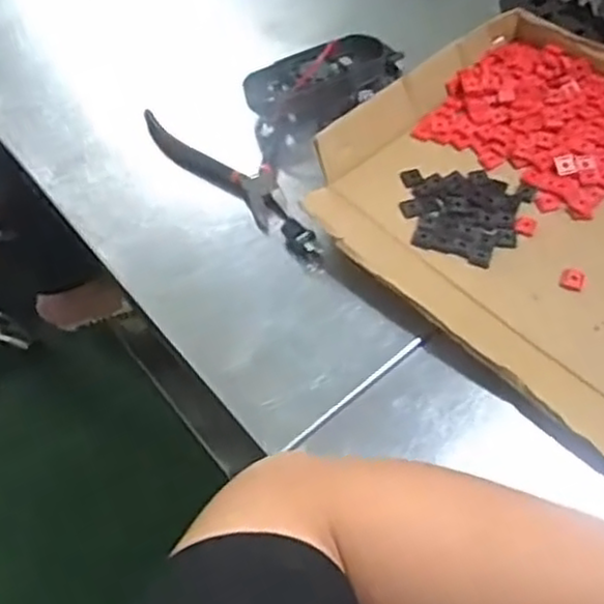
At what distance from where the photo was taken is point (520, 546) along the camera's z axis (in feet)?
1.06

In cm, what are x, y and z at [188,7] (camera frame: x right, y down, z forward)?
(-10.1, -26.5, 67.0)

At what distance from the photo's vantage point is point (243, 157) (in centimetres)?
55.3

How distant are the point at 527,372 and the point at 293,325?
0.487 feet

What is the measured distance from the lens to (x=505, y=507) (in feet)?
1.08

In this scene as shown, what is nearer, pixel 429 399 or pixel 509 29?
pixel 429 399

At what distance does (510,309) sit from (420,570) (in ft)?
0.61

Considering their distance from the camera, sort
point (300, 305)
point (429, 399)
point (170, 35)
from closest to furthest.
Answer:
point (429, 399)
point (300, 305)
point (170, 35)

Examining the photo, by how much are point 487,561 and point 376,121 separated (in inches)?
12.22

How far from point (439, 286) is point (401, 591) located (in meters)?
0.20

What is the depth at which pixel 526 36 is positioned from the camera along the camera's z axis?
569 mm

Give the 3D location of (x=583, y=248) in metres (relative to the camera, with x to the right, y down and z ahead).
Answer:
(0.184, -0.035, 0.474)

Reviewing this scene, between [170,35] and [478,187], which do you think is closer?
[478,187]

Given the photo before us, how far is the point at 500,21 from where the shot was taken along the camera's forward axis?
56.9 cm

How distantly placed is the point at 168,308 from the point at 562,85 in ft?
1.08

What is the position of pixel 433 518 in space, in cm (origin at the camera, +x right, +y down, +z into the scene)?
(5.9, 9.6, 33.3)

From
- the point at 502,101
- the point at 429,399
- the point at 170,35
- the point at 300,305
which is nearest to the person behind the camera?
the point at 429,399

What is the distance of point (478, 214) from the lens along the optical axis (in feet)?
1.60

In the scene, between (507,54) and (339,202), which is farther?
(507,54)

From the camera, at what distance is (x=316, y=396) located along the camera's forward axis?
449 mm

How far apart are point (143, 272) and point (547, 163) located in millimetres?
287

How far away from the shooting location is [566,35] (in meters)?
0.55

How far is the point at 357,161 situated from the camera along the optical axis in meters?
0.51
